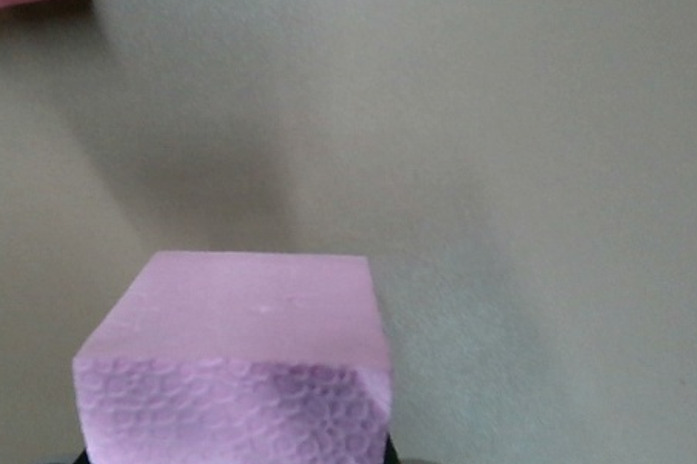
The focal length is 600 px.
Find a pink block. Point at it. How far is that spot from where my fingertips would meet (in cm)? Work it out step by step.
Where the fingertips would meet: pixel (251, 445), depth ≈ 16.4 cm
Pink block: pixel (233, 378), depth ≈ 10.7 cm
Forward = object depth − fingertip depth = 10.7 − 16.4 = -5.7 cm
Right of the fingertips ≈ 0.0 cm
Down from the fingertips ≈ -3.4 cm
Straight-line distance = √(forward² + right² + down²) = √((-5.7)² + 0.0² + (-3.4)²) = 6.6 cm
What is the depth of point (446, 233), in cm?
24.3
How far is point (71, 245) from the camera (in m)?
0.248
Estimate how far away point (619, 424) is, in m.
0.264
